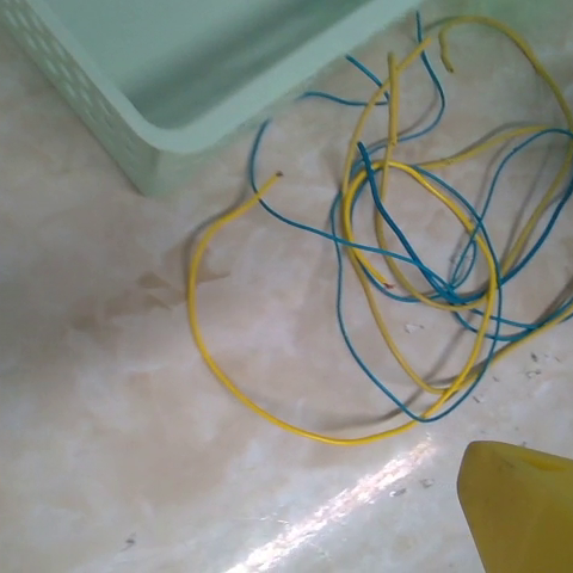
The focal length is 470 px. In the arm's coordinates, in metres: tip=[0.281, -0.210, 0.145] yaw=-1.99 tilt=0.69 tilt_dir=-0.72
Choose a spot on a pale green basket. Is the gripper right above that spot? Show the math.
Pale green basket: at (165, 78)
Spot straight below the gripper: (157, 418)
Error right in the picture ≈ -0.003 m
Error up in the picture ≈ 0.175 m
Picture right, in the arm's axes = (cos(yaw), sin(yaw)) = (cos(-1.99), sin(-1.99)) = (-0.407, -0.913)
Picture up, in the arm's axes = (-sin(yaw), cos(yaw)) = (0.913, -0.407)
Move = error right × picture right + error up × picture up = -0.003 × (-0.407, -0.913) + 0.175 × (0.913, -0.407) = (0.161, -0.068) m
Goal = tip + move = (0.281, -0.210) + (0.161, -0.068) = (0.442, -0.278) m
Distance to move = √(0.161² + (-0.068)²) = 0.175 m
Lined up (within 0.02 m)? 0.175 ≥ 0.02, so no
